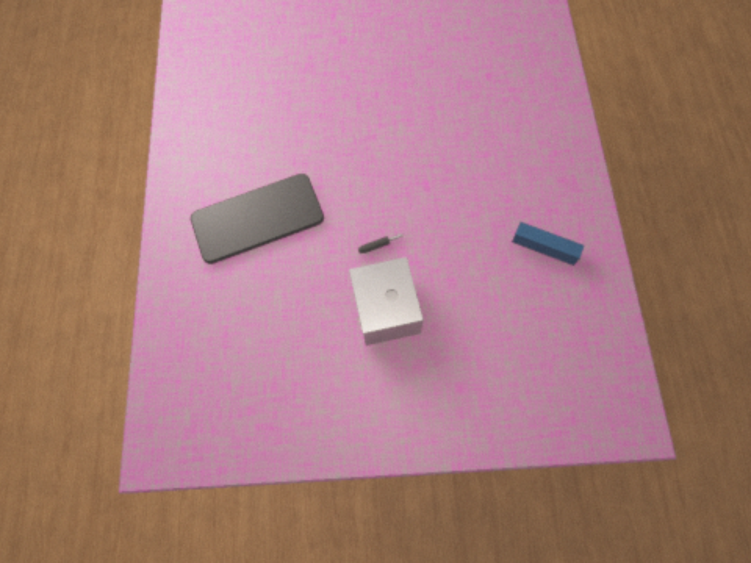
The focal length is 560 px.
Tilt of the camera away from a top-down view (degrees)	20
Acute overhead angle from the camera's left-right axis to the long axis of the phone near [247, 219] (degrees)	21
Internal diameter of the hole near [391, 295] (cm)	1.3
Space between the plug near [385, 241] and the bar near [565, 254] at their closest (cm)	12.8
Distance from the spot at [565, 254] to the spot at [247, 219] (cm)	37.4
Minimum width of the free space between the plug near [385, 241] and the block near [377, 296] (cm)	3.5
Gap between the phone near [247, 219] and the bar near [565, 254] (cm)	22.6
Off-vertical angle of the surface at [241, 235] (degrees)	90
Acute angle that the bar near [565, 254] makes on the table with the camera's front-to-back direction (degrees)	61
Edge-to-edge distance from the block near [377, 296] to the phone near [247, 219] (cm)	8.9
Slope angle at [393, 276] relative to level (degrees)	0
